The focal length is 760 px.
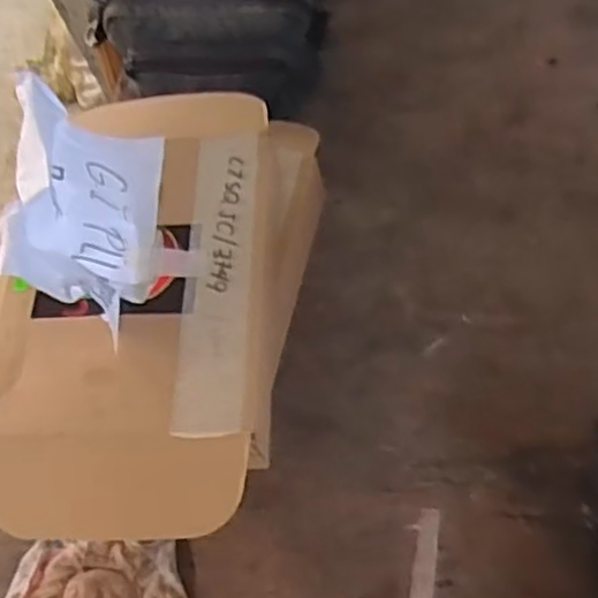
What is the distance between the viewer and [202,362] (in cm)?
54.1

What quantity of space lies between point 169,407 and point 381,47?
53.1 centimetres

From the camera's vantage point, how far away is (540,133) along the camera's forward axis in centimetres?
78.3

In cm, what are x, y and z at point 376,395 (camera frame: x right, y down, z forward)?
(6.9, 8.6, 67.4)

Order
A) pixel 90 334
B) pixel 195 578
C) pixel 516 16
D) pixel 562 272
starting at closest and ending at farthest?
pixel 90 334, pixel 195 578, pixel 562 272, pixel 516 16

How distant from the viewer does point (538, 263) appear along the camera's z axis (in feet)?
2.32

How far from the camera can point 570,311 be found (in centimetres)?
67.8

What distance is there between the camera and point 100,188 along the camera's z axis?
608 millimetres

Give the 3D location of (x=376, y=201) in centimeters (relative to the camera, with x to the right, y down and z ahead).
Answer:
(7.8, -9.9, 76.6)

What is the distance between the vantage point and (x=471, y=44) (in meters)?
0.85

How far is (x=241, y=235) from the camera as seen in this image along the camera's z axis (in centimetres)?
59.3

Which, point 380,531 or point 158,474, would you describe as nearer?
point 158,474

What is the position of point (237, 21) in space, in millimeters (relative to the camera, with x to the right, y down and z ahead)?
(-60, -274, 753)

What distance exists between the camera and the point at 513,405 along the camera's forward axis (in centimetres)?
64.1

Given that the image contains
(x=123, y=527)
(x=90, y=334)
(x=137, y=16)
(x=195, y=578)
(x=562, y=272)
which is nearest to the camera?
(x=123, y=527)

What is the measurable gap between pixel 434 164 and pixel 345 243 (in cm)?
13.0

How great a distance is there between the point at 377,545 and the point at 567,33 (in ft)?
1.95

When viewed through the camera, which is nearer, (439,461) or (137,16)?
(439,461)

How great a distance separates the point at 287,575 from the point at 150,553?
116mm

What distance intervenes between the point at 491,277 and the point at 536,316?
2.25 inches

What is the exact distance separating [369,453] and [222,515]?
0.19 m

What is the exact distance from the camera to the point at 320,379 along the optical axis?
684 mm

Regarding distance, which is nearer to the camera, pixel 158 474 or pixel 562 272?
pixel 158 474
